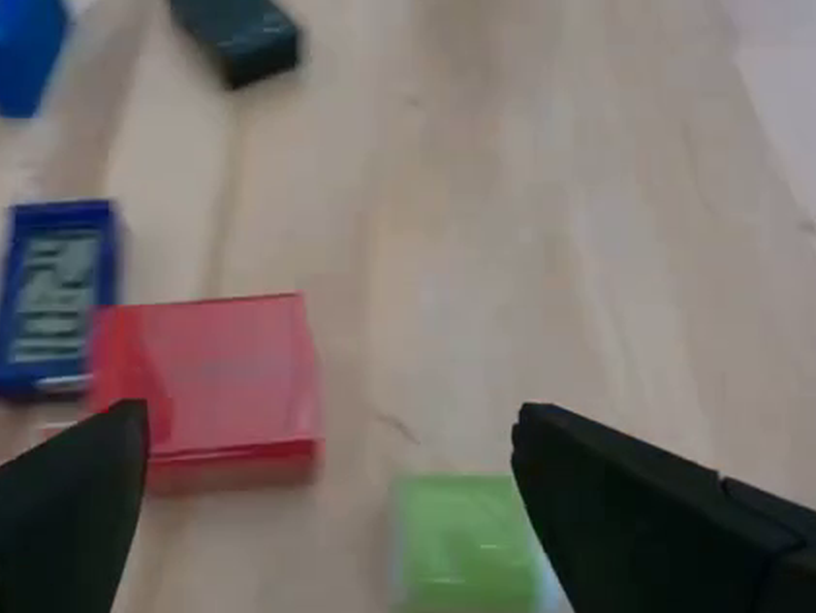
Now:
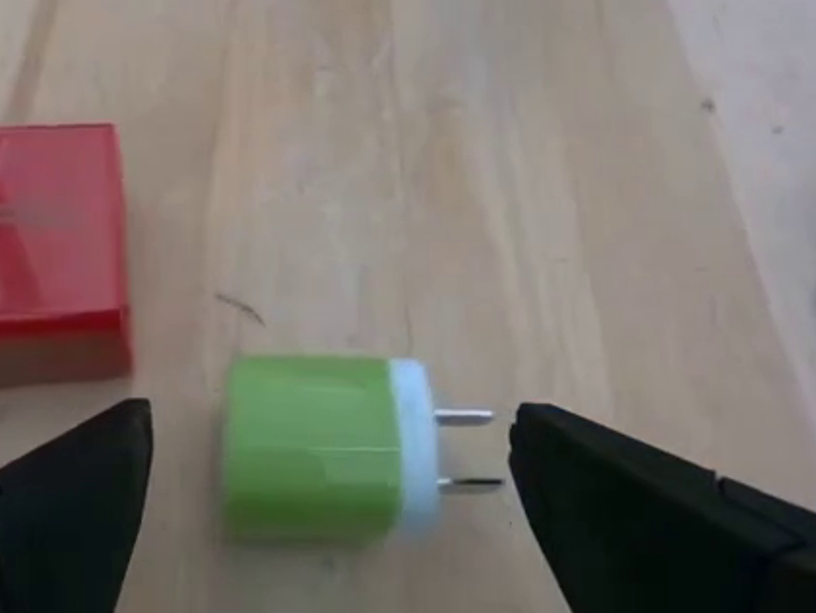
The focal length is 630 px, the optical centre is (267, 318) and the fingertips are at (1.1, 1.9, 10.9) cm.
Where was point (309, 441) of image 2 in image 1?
[465, 541]
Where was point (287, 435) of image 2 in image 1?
[448, 537]
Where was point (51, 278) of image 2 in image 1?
[262, 415]
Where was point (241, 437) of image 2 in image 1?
[413, 538]
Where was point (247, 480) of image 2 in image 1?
[421, 570]
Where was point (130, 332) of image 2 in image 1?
[321, 454]
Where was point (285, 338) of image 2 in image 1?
[437, 454]
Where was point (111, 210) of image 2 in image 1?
[306, 362]
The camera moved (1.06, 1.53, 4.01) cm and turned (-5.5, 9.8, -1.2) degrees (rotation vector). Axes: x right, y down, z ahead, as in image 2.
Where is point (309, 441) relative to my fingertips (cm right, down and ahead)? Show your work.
Same point in image 1: (465, 541)
Lens distortion: small
With the camera's turn undone = (465, 541) rotated by (5.5, -9.8, 1.2) degrees = (344, 471)
Parallax in x = 344 − 309 = 35 px
Pixels from centre = 344 − 267 = 77 px
Depth = (focal length × move right − pixels from centre × move ahead) ÷ parallax = (630 × 1.06 − 77 × 4.01) ÷ 35 = (667.8 − 308.77) ÷ 35 = 359.03 ÷ 35 = 10.3 cm
Right of the camera = (x − centre x) × depth ÷ focal length = (309 − 267) × 10.3 ÷ 630 = 0.7 cm
Down from the camera = (y − centre y) × depth ÷ focal length = (441 − 318) × 10.3 ÷ 630 = 2.0 cm
From the fingertips = (right, down, depth) − fingertips = (0.7, 2.0, 10.3) − (1.1, 1.9, 10.9) = (-0.4, 0.1, -0.6) cm
Between the fingers? yes
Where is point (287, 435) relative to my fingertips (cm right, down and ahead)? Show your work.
Same point in image 1: (448, 537)
Lens distortion: small
With the camera's turn undone = (448, 537) rotated by (5.5, -9.8, 1.2) degrees = (329, 468)
Parallax in x = 329 − 287 = 42 px
Pixels from centre = 329 − 267 = 62 px
Depth = (focal length × move right − pixels from centre × move ahead) ÷ parallax = (630 × 1.06 − 62 × 4.01) ÷ 42 = (667.8 − 248.62) ÷ 42 = 419.18 ÷ 42 = 10.0 cm
Right of the camera = (x − centre x) × depth ÷ focal length = (287 − 267) × 10.0 ÷ 630 = 0.3 cm
Down from the camera = (y − centre y) × depth ÷ focal length = (435 − 318) × 10.0 ÷ 630 = 1.9 cm
From the fingertips = (right, down, depth) − fingertips = (0.3, 1.9, 10.0) − (1.1, 1.9, 10.9) = (-0.8, 0.0, -0.9) cm
Between the fingers? yes
